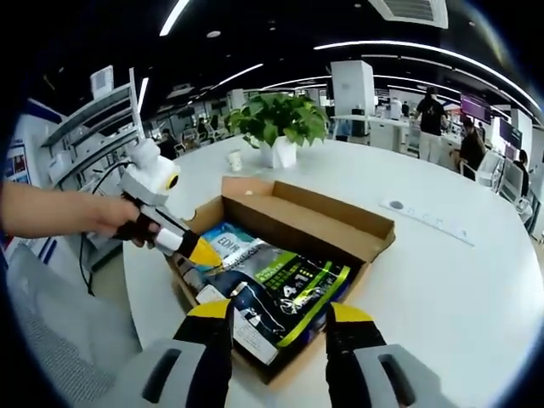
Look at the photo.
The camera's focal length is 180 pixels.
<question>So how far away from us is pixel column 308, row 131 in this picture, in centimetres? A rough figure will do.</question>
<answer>approximately 59 centimetres</answer>
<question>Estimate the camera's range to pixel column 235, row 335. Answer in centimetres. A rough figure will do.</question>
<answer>approximately 14 centimetres</answer>
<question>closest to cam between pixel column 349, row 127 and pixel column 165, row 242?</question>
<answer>pixel column 165, row 242</answer>
